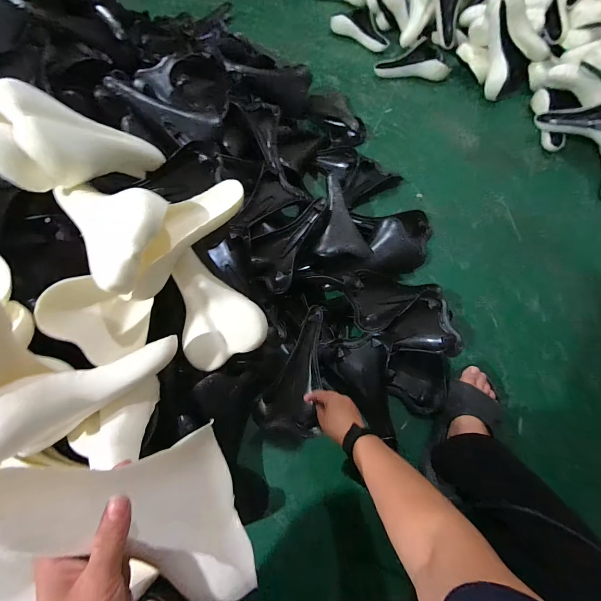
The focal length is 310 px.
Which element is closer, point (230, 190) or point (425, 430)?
point (230, 190)

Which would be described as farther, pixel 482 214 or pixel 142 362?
pixel 482 214

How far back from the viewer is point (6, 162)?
1.303ft

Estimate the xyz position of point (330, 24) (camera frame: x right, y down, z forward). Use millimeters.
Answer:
(112, -1069, 1202)

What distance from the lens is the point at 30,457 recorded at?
17.55 inches

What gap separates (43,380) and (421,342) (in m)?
0.667

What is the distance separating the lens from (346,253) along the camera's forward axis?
2.293 ft

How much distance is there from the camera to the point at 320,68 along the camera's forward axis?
112.9 cm

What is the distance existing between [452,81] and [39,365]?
4.759 feet

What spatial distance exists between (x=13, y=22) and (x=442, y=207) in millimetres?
1034

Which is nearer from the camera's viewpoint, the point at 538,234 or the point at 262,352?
the point at 262,352

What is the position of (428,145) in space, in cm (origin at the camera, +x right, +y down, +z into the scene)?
(40.0, -48.8, 99.1)

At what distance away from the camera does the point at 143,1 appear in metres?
1.202

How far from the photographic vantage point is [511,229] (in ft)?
2.828

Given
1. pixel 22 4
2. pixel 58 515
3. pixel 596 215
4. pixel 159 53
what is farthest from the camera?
pixel 596 215

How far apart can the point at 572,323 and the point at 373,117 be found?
2.711 feet

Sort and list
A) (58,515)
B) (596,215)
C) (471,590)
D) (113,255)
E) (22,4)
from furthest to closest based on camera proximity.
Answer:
(596,215) → (22,4) → (113,255) → (471,590) → (58,515)

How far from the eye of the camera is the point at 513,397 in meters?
0.710

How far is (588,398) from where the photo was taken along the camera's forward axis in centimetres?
72.4

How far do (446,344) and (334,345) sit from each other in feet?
0.761

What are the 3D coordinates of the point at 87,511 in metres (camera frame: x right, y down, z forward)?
(-0.180, 0.178, 0.254)

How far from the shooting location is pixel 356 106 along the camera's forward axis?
41.74 inches

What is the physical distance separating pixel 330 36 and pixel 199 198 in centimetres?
115.3
